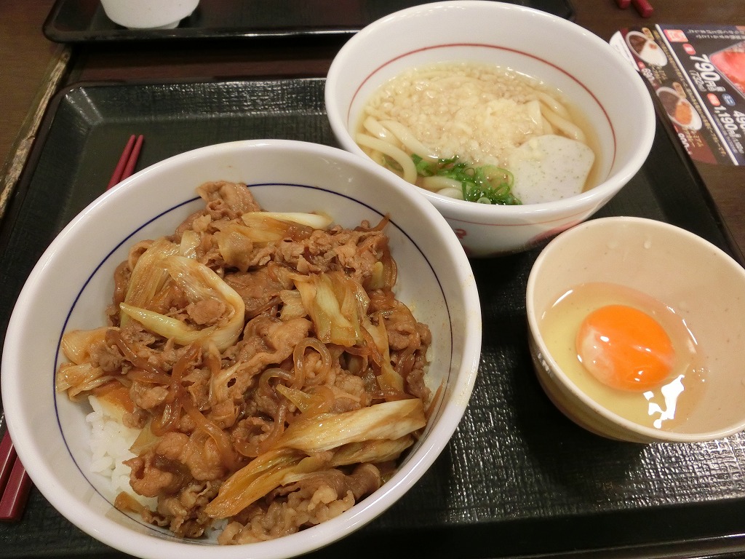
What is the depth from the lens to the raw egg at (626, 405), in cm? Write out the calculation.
Edge pixels: (553, 303), (698, 400)
True span parallel to the image plane ≈ 8.3 cm
Apparent span = √((698 − 553)² + (400 − 303)²) = 174 px
Focal length ≈ 620 px
Depth = focal length × true span / apparent span = 620 × 8.3 / 174 = 29.6 cm
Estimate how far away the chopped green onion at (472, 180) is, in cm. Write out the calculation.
Edge pixels: (415, 167), (512, 191)
True span parallel to the image plane ≈ 5.3 cm
Apparent span = √((512 − 415)² + (191 − 167)²) = 100 px
Depth = focal length × true span / apparent span = 620 × 5.3 / 100 = 32.9 cm
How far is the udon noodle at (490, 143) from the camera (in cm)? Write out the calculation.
Edge pixels: (356, 125), (595, 158)
True span parallel to the image plane ≈ 13.6 cm
Apparent span = √((595 − 356)² + (158 − 125)²) = 241 px
Depth = focal length × true span / apparent span = 620 × 13.6 / 241 = 35.0 cm
